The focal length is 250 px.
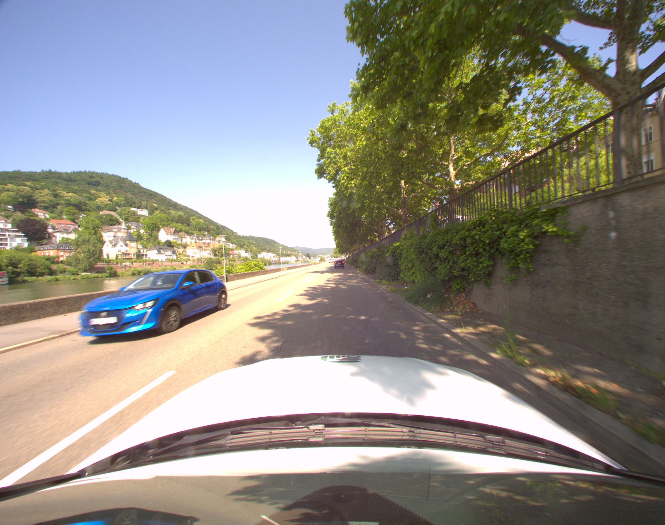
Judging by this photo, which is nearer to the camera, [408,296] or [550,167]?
[550,167]

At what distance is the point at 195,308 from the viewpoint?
22.4ft

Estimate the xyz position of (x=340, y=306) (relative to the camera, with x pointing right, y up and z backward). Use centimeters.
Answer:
(11, -136, -748)

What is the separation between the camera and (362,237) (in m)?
42.7

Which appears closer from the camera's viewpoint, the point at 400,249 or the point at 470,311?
the point at 470,311

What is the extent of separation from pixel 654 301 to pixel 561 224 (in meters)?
1.47

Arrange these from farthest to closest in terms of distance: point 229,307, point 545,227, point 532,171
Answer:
point 229,307
point 532,171
point 545,227

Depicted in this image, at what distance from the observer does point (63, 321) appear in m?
7.22

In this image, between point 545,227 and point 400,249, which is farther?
point 400,249

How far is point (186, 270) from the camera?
7.62 m

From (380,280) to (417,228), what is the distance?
3.86 metres

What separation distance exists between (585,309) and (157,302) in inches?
325

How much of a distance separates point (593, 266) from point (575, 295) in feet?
1.64

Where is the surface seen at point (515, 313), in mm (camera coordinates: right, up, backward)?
(3515, -1015, -4909)

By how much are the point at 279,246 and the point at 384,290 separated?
110ft

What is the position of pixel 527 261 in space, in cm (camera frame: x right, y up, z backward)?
(339, 0, -442)

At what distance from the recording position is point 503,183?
530cm

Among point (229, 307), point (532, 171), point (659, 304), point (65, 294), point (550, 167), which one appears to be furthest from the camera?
point (65, 294)

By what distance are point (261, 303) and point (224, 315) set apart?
59.3 inches

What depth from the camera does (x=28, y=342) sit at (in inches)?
215

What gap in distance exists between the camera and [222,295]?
27.4 feet

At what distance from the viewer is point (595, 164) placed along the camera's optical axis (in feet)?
11.2

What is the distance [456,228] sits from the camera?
644cm
